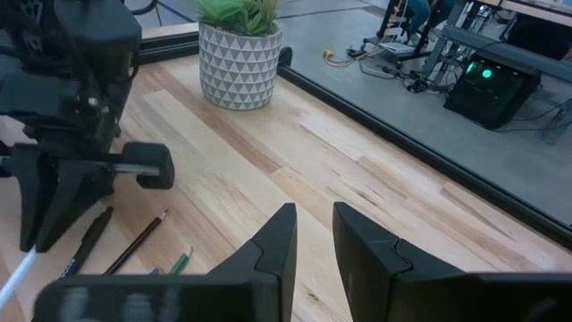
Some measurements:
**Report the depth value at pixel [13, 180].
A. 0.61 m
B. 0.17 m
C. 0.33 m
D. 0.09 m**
C

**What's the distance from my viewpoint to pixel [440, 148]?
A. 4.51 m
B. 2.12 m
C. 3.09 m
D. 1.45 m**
B

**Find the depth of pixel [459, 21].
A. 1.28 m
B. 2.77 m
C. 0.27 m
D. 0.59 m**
B

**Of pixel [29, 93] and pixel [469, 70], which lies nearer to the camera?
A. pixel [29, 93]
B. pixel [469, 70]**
A

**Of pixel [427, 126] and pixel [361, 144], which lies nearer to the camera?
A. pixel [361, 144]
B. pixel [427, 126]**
A

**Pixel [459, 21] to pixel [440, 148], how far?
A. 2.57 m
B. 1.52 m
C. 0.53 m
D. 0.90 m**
B

